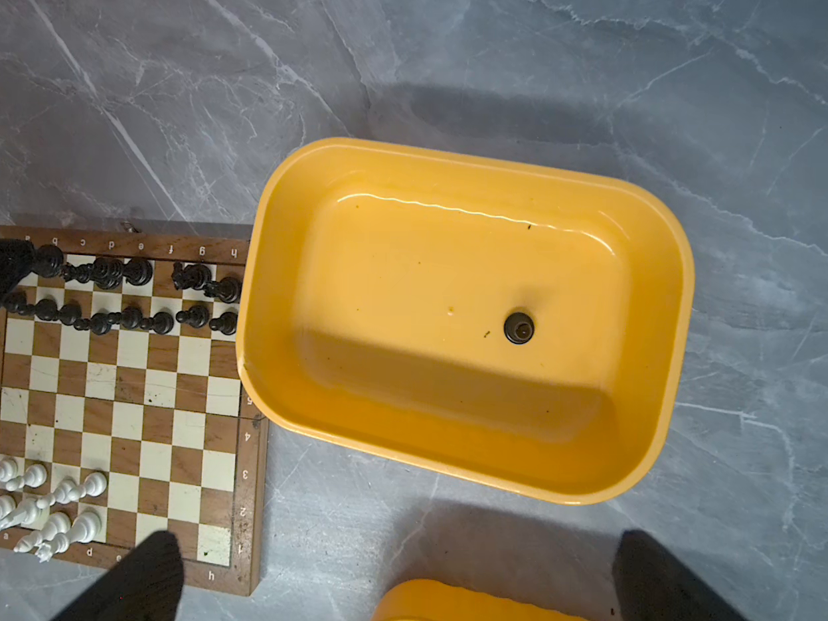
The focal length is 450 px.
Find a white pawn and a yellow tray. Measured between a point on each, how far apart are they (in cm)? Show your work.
White pawn: pixel (1, 505), depth ≈ 34.6 cm
Yellow tray: pixel (404, 242), depth ≈ 31.6 cm
Gap across the image ≈ 36.3 cm
Depth gap = 34.6 − 31.6 = 3.0 cm
Distance = √(gap across the image² + depth gap²) = √(36.3² + 3.0²) = 36.4 cm
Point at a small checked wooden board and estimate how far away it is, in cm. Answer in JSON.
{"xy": [134, 406], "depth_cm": 33.7}
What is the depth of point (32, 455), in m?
0.352
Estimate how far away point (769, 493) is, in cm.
28.0
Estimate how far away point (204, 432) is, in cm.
32.7
